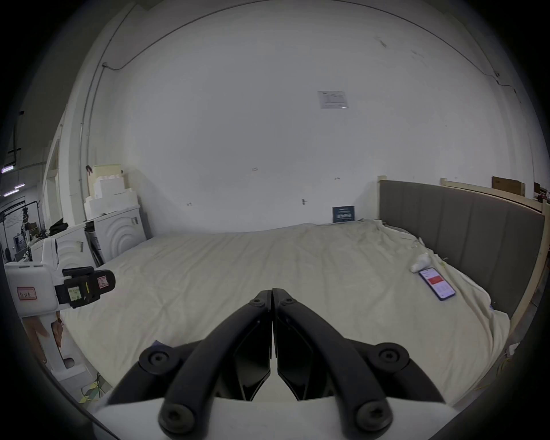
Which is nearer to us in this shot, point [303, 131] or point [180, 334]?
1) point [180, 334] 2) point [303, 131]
1)
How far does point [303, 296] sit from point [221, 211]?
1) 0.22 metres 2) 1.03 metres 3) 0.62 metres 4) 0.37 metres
2)
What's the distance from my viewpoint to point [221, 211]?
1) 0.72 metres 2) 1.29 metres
2)
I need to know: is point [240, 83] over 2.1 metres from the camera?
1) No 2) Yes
1)
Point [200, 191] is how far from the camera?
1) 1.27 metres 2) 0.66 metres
1)
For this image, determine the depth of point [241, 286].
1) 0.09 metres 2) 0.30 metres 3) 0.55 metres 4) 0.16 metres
3)
